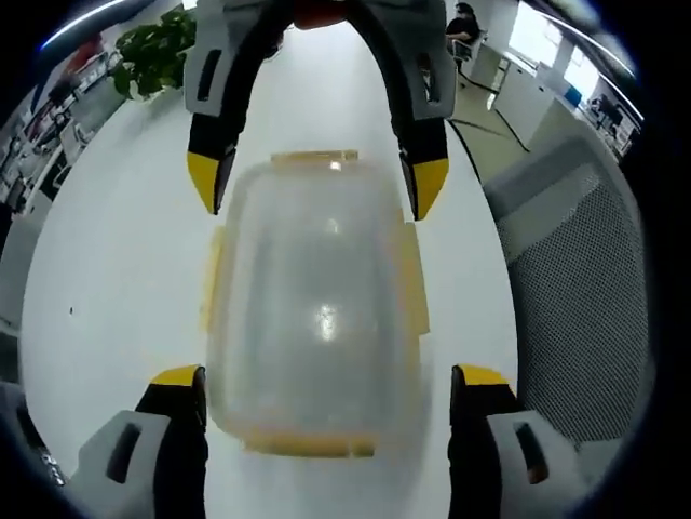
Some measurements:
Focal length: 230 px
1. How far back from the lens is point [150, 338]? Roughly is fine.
About 16 cm.
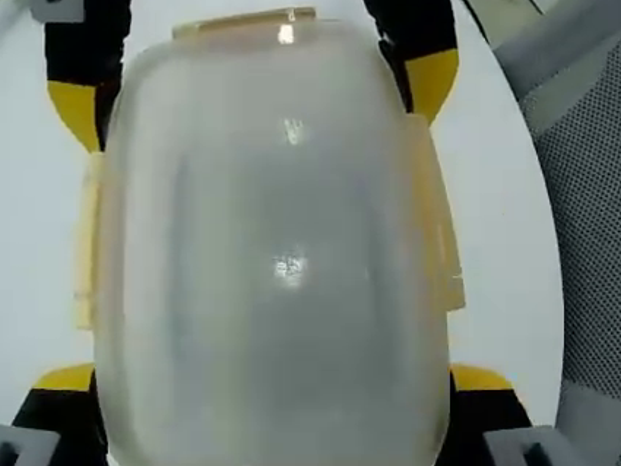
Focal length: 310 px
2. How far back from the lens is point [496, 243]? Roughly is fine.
About 16 cm.
